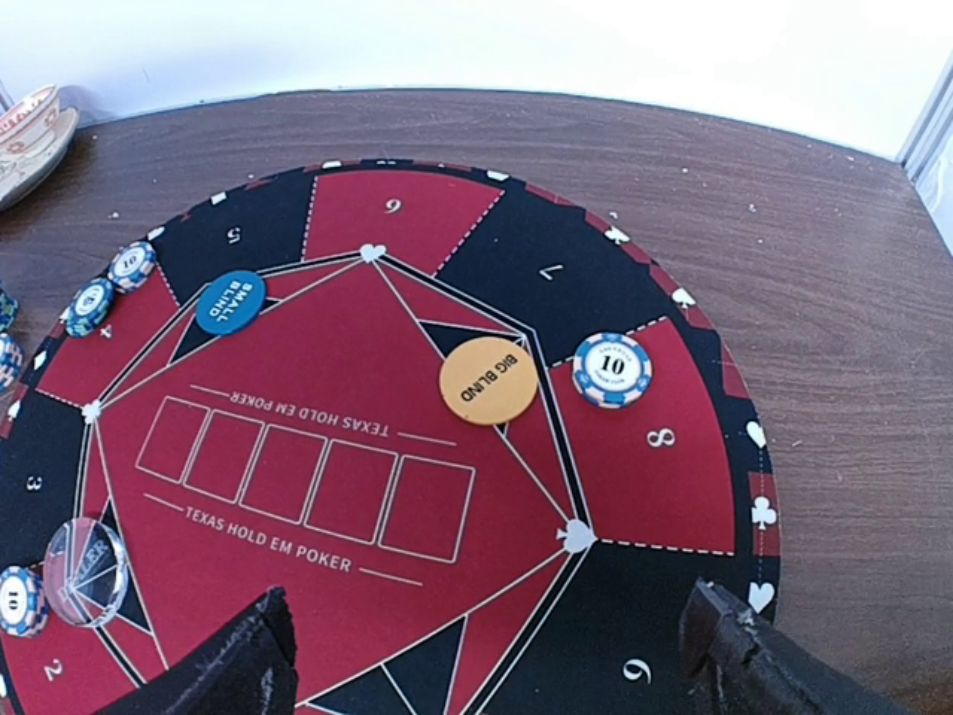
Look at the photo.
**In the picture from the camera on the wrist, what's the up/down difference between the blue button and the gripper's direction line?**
0.004 m up

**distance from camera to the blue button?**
around 0.285 m

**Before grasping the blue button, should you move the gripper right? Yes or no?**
no

